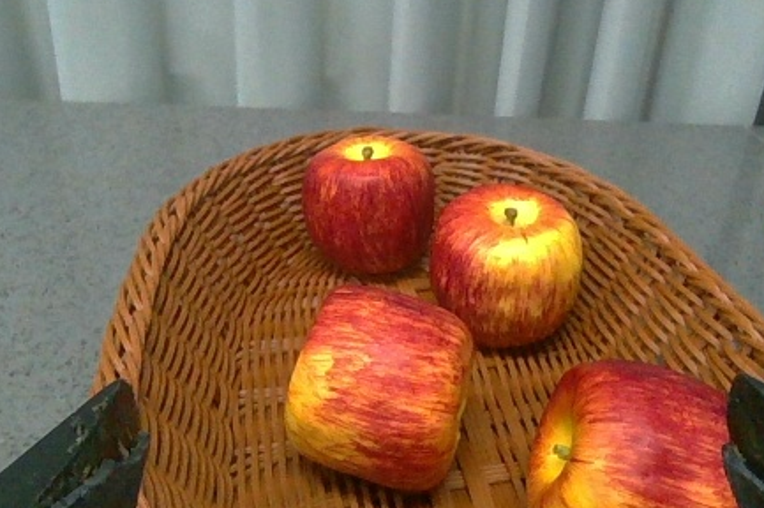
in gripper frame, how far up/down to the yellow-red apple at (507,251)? 8.4 centimetres down
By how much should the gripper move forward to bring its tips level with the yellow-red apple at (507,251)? Approximately 17.9 centimetres
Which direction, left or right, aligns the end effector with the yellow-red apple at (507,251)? Right
